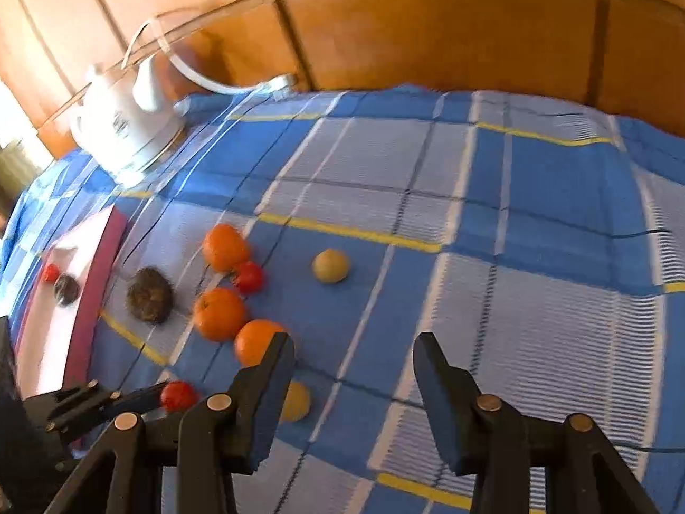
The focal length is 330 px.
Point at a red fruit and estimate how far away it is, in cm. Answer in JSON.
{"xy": [179, 396], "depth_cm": 18.4}
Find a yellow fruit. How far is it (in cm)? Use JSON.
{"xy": [331, 264], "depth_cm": 22.2}
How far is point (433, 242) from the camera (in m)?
0.23
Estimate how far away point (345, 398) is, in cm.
18.1
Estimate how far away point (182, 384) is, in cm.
19.3
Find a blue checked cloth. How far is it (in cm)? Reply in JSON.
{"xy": [580, 257], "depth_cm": 19.3}
